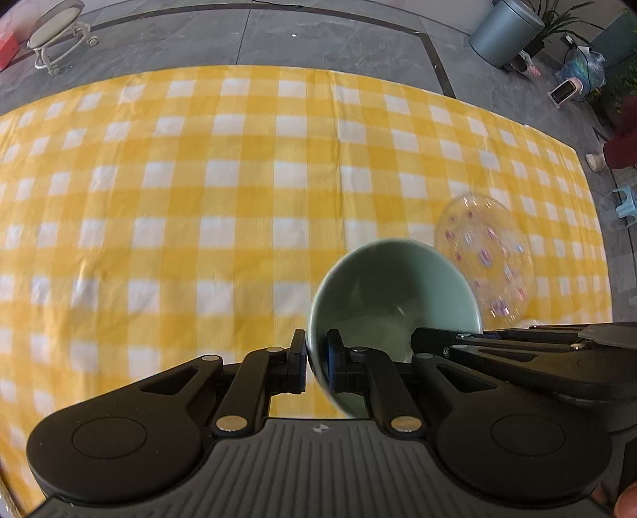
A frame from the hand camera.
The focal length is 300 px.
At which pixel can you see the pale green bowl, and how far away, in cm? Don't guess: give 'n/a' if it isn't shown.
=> [393, 295], 17.8 centimetres
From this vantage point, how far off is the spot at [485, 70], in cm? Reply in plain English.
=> From the viewpoint of this photo, the spot at [485, 70] is 101.1 centimetres away.
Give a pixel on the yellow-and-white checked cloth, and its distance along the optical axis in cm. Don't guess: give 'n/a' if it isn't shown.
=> [223, 207], 24.7 centimetres
